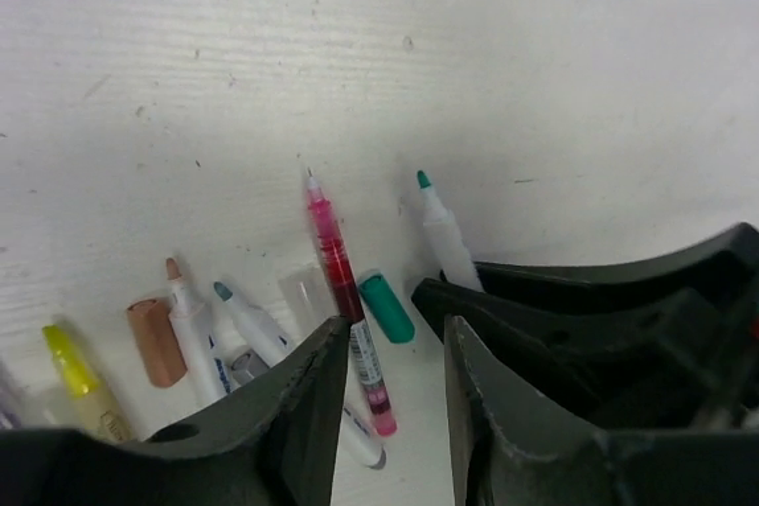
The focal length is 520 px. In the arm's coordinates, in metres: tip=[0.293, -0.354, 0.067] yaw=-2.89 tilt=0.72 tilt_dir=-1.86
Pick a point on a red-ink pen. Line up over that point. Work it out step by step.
Red-ink pen: pixel (341, 280)
Going straight down, the gripper lands at: (341, 268)
Error right in the image ≈ 0.000 m
Error up in the image ≈ -0.005 m
Image right, in the arm's axes = (cos(yaw), sin(yaw)) = (cos(-2.89), sin(-2.89)) = (-0.969, -0.249)
Image up, in the arm's axes = (-sin(yaw), cos(yaw)) = (0.249, -0.969)
Move = error right × image right + error up × image up = 0.000 × (-0.969, -0.249) + (-0.005) × (0.249, -0.969) = (-0.001, 0.005) m
New position = tip + move = (0.293, -0.354) + (-0.001, 0.005) = (0.292, -0.349) m
Distance to move = √((-0.001)² + 0.005²) = 0.005 m
Already lined up (within 0.02 m)? 0.005 < 0.02, so yes
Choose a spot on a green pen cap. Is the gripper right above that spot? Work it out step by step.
Green pen cap: pixel (385, 305)
Going straight down, the gripper lands at: (341, 268)
Error right in the image ≈ 0.018 m
Error up in the image ≈ -0.018 m
Image right, in the arm's axes = (cos(yaw), sin(yaw)) = (cos(-2.89), sin(-2.89)) = (-0.969, -0.249)
Image up, in the arm's axes = (-sin(yaw), cos(yaw)) = (0.249, -0.969)
Move = error right × image right + error up × image up = 0.018 × (-0.969, -0.249) + (-0.018) × (0.249, -0.969) = (-0.022, 0.013) m
New position = tip + move = (0.293, -0.354) + (-0.022, 0.013) = (0.271, -0.341) m
Distance to move = √((-0.022)² + 0.013²) = 0.026 m
Lined up (within 0.02 m)? 0.026 ≥ 0.02, so no
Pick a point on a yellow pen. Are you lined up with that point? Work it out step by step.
Yellow pen: pixel (73, 373)
Going straight down, the gripper lands at: (341, 268)
Error right in the image ≈ -0.094 m
Error up in the image ≈ -0.025 m
Image right, in the arm's axes = (cos(yaw), sin(yaw)) = (cos(-2.89), sin(-2.89)) = (-0.969, -0.249)
Image up, in the arm's axes = (-sin(yaw), cos(yaw)) = (0.249, -0.969)
Move = error right × image right + error up × image up = -0.094 × (-0.969, -0.249) + (-0.025) × (0.249, -0.969) = (0.085, 0.048) m
New position = tip + move = (0.293, -0.354) + (0.085, 0.048) = (0.378, -0.306) m
Distance to move = √(0.085² + 0.048²) = 0.098 m
Lined up (within 0.02 m)? 0.098 ≥ 0.02, so no
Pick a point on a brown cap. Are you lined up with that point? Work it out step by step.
Brown cap: pixel (156, 342)
Going straight down, the gripper lands at: (341, 268)
Error right in the image ≈ -0.068 m
Error up in the image ≈ -0.019 m
Image right, in the arm's axes = (cos(yaw), sin(yaw)) = (cos(-2.89), sin(-2.89)) = (-0.969, -0.249)
Image up, in the arm's axes = (-sin(yaw), cos(yaw)) = (0.249, -0.969)
Move = error right × image right + error up × image up = -0.068 × (-0.969, -0.249) + (-0.019) × (0.249, -0.969) = (0.061, 0.035) m
New position = tip + move = (0.293, -0.354) + (0.061, 0.035) = (0.354, -0.319) m
Distance to move = √(0.061² + 0.035²) = 0.070 m
Lined up (within 0.02 m)? 0.070 ≥ 0.02, so no
